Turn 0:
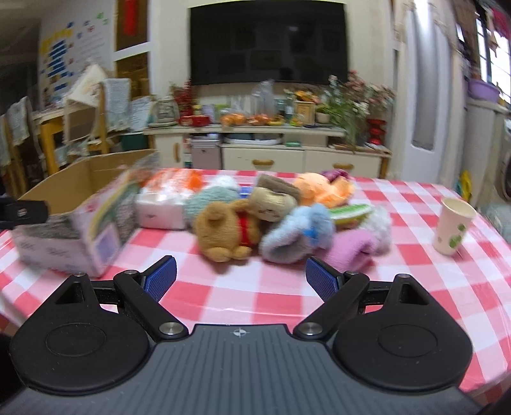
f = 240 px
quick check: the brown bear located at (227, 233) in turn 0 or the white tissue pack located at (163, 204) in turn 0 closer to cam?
the brown bear
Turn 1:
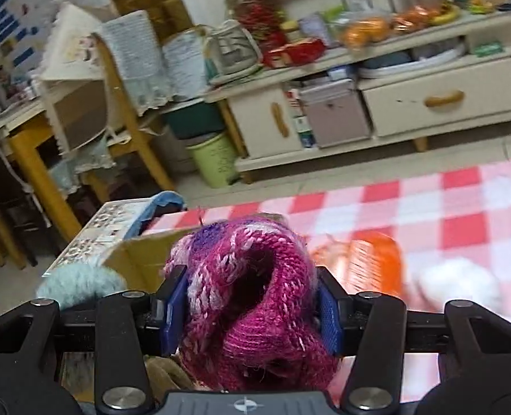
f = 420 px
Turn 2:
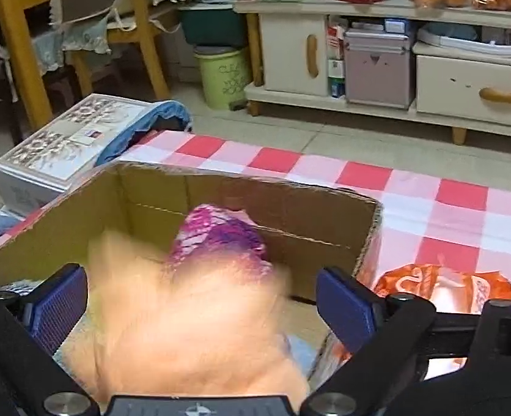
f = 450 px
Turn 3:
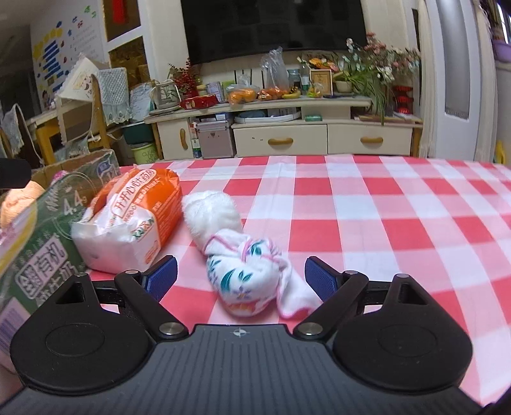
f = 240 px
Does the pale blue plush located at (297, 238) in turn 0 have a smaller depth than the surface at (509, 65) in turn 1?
yep
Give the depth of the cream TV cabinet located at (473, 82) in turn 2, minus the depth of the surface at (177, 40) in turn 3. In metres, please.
-0.22 metres
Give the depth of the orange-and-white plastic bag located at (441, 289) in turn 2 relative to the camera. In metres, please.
0.24 metres
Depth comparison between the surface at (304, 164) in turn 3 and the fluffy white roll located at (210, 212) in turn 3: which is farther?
the surface at (304, 164) in turn 3
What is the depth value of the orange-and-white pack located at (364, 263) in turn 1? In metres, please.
0.32 metres
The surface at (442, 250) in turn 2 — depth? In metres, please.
0.38 metres
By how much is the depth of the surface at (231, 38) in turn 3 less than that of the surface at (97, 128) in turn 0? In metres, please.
0.29 metres
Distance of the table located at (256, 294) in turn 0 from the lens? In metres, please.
0.20 metres
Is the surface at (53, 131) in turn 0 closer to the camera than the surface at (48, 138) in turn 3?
nope
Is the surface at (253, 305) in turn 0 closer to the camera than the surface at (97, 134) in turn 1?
yep
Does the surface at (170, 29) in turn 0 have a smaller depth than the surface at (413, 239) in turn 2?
nope
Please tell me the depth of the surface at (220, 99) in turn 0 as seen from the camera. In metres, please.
1.73 metres
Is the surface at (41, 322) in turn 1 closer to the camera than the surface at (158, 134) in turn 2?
yep
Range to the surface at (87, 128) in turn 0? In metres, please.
1.59 metres
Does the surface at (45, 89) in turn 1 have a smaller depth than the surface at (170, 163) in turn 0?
yep
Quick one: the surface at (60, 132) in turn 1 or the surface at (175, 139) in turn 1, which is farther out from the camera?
the surface at (175, 139) in turn 1
